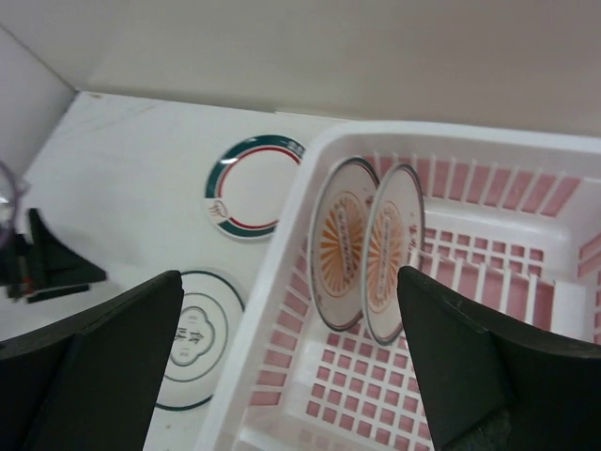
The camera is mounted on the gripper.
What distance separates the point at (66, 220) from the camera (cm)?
roughly 65.3cm

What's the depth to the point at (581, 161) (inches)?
roughly 12.9in

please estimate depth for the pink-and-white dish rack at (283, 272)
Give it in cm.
roughly 36.0cm

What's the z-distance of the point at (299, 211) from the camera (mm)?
roughly 370mm

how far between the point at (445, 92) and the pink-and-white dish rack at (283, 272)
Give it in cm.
roughly 32.0cm

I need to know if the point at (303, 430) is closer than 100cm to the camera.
yes

